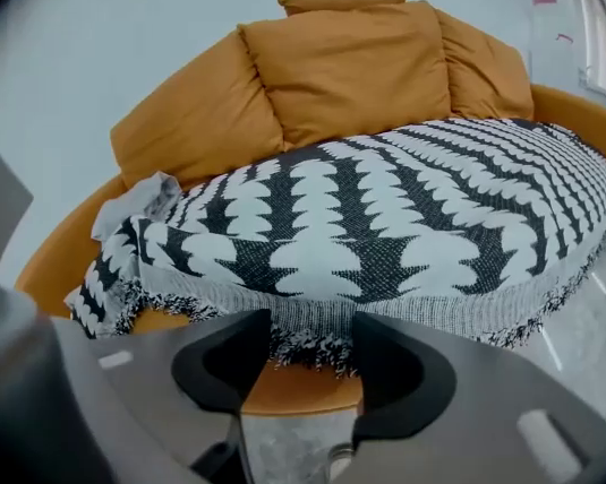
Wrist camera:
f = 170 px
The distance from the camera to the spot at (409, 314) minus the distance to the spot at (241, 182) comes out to -20.6 centimeters.
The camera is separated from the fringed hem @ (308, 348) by 9.9 centimeters.
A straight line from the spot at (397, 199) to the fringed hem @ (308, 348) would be 14.1 centimeters long.
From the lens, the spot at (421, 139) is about 23.9 centimeters away.
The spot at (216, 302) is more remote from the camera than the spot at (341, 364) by 2.1 centimeters.
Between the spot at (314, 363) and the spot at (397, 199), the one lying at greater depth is the spot at (397, 199).
